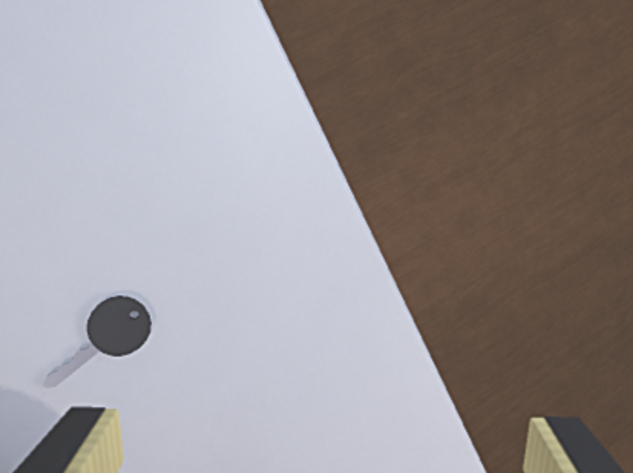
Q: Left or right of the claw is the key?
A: left
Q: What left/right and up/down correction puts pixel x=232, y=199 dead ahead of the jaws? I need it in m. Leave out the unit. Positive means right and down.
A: -0.045, -0.001
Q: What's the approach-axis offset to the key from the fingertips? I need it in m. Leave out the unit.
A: 0.140
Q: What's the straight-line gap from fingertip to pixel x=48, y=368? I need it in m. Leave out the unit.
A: 0.194
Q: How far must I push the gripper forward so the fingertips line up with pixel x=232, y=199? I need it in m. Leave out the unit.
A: 0.170
